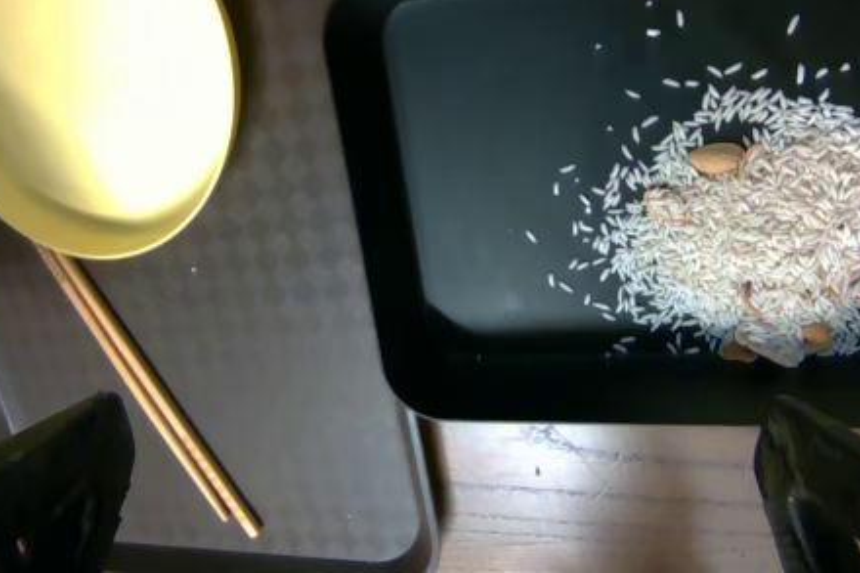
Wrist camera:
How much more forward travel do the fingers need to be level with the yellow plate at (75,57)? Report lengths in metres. 0.25 metres
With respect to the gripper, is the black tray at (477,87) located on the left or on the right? Right
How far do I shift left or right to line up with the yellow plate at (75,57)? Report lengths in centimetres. 18 centimetres left
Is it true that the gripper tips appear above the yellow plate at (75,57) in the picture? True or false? False
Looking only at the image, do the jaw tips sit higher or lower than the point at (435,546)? Higher
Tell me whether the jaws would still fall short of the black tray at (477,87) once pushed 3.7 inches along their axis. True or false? True
